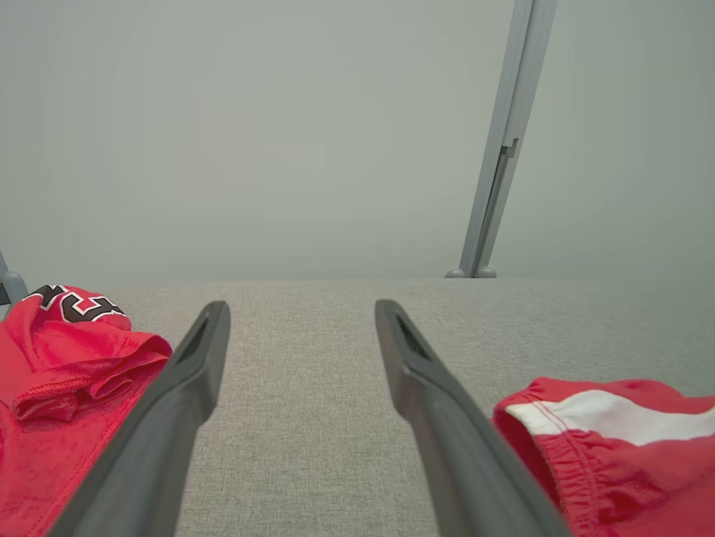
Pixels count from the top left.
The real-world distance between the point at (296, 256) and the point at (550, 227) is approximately 53 cm.
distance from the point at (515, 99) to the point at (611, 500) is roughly 67 cm
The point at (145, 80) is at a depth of 58 cm.
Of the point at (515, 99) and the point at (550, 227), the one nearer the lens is the point at (515, 99).
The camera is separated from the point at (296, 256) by 76 cm.
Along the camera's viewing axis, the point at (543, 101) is 69 cm out.
